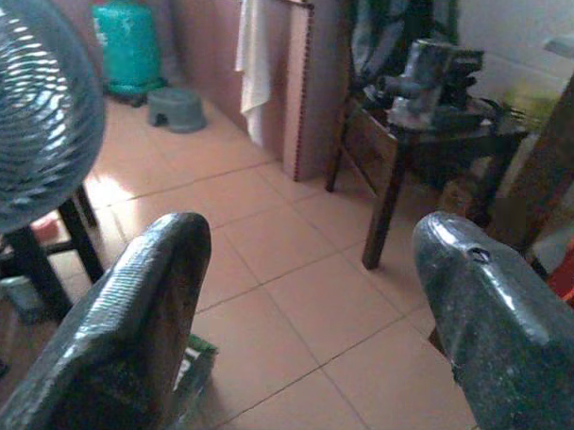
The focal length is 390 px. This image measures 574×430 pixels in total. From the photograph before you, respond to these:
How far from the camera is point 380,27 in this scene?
3.235 feet

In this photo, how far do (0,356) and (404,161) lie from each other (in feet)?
3.291

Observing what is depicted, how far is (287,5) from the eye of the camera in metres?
1.129

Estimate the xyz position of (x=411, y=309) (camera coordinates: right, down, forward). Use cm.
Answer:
(31.6, 24.3, 97.8)

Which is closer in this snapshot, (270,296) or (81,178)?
(81,178)

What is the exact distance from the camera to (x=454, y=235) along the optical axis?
0.086 metres

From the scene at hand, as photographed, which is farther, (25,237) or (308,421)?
(308,421)

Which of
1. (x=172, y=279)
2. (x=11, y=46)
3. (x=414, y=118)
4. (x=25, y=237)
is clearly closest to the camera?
(x=172, y=279)

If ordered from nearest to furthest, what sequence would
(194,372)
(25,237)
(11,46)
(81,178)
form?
(11,46) → (81,178) → (25,237) → (194,372)

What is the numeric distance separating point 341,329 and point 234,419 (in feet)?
1.028

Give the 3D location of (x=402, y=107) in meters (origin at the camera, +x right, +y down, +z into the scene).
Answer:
(0.275, -0.257, 0.910)

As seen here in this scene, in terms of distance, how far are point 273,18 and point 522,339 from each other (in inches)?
51.75

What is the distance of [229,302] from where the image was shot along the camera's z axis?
0.967 meters

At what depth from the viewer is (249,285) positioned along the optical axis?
1.013 metres

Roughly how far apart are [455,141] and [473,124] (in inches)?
3.43

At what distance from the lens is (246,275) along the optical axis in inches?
40.74

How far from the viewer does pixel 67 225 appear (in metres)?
0.766

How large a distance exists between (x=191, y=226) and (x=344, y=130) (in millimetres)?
1197

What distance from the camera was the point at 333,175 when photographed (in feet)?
4.410

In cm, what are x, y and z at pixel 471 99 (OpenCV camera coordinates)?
(49.2, -30.9, 101.8)

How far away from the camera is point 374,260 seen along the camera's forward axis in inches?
42.77

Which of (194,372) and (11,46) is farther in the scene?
(194,372)

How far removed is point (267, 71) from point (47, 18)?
102.0 cm
